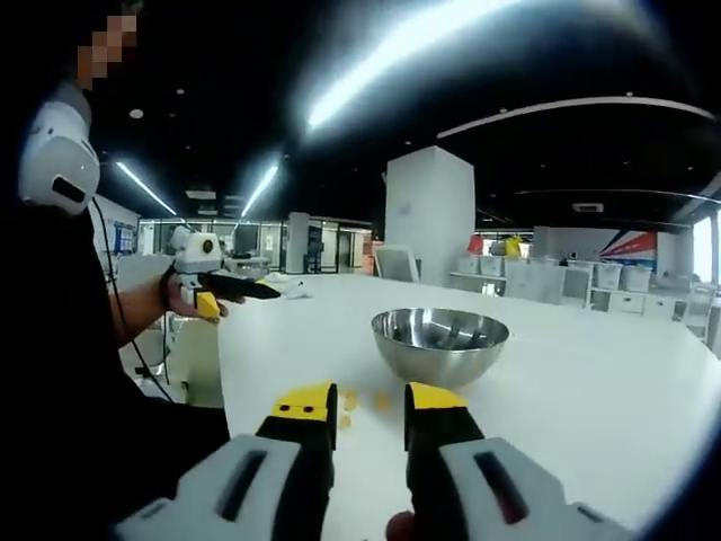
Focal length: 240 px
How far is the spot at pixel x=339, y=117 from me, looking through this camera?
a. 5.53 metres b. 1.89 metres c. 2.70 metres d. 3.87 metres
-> c.
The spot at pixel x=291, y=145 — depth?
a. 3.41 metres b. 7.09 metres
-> a.
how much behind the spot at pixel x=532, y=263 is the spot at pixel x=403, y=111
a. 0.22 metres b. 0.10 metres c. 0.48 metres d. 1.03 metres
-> c.
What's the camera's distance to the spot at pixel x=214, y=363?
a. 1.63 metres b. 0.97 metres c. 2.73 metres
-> a.
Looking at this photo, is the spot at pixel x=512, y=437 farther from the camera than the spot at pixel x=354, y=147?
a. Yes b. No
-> b.
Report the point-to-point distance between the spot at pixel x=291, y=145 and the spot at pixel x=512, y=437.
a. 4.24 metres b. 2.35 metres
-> a.
